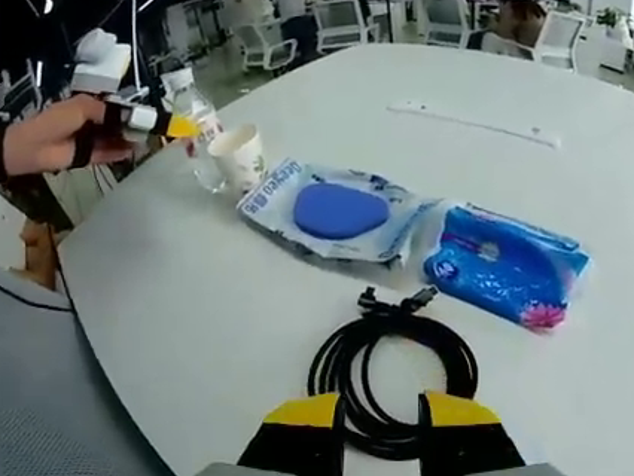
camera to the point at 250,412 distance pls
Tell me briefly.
The point at 250,412 sits 202 mm from the camera.
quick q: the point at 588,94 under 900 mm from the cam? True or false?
true
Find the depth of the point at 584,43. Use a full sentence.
By my estimate, the point at 584,43 is 1450 mm from the camera.
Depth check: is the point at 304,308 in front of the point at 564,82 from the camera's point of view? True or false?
true
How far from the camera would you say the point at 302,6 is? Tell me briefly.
The point at 302,6 is at a depth of 2872 mm.
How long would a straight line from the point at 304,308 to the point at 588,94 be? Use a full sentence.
distance from the point at 304,308 to the point at 588,94 is roughly 785 mm
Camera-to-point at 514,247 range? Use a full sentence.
The range from the camera to the point at 514,247 is 220 mm.
